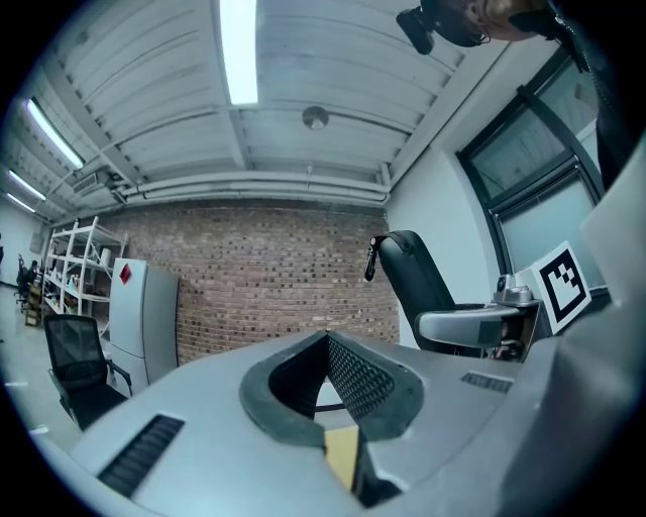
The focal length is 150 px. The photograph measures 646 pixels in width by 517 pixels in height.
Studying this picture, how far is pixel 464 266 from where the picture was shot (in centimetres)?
90.6

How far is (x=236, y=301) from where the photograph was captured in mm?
1418

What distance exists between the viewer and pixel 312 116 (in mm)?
814

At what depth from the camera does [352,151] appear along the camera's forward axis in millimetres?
1523

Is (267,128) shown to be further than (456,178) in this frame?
Yes

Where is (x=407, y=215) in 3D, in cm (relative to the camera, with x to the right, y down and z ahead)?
(95.1, -47.1, 160.9)

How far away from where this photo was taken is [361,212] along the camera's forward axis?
198.2 cm

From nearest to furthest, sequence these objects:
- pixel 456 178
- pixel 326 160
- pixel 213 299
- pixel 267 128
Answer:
pixel 456 178 < pixel 267 128 < pixel 213 299 < pixel 326 160

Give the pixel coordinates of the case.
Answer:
(413, 276)

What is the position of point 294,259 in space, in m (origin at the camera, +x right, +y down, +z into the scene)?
(-0.339, 0.031, 1.651)

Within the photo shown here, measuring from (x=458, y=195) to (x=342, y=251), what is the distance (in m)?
1.279

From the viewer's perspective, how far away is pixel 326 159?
5.331 feet

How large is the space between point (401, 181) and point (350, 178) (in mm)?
642

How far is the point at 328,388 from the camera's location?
1321 mm

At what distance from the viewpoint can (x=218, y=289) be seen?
1.406m

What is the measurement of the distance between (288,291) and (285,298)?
8.0 centimetres

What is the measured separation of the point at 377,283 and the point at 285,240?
118.6cm

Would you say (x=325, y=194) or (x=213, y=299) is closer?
(x=213, y=299)
